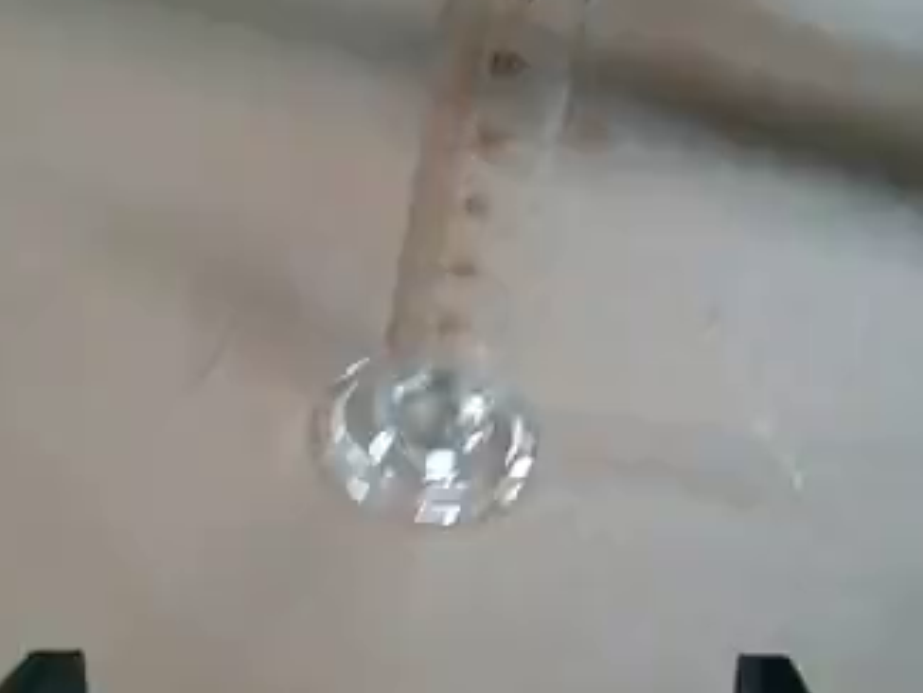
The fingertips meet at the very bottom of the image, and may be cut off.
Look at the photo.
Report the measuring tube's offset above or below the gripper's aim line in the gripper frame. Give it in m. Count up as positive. +0.001
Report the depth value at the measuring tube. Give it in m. 0.295
